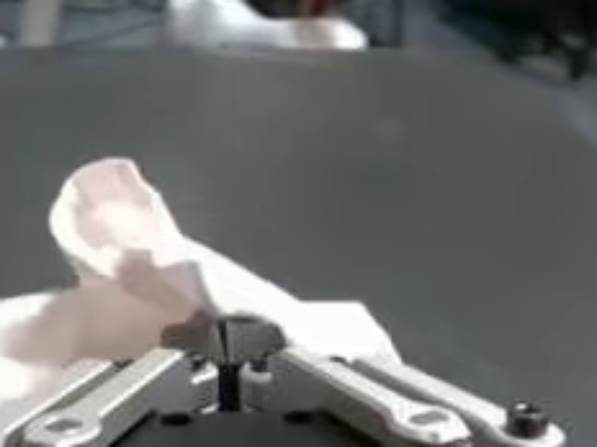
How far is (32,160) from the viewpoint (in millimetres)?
511

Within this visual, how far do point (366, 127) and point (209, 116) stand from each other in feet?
0.505

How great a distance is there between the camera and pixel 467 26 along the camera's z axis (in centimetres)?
371.0

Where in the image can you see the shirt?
[137, 260]

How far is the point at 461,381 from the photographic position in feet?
1.665

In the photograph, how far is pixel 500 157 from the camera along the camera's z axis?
0.777m

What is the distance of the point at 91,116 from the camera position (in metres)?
0.577

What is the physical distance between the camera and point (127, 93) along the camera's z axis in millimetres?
622

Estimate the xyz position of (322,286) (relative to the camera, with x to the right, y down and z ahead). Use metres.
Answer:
(0.013, 0.037, 0.528)

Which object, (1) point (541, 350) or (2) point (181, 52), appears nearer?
(1) point (541, 350)

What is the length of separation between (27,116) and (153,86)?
0.420 feet

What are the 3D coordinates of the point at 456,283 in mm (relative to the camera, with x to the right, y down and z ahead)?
(102, 38, 587)

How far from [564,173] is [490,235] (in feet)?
0.602

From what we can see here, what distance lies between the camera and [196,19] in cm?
225.5

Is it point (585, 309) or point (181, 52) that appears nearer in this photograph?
point (585, 309)

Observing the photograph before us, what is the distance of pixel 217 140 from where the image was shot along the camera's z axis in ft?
2.023

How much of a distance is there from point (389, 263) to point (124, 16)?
230.0 cm
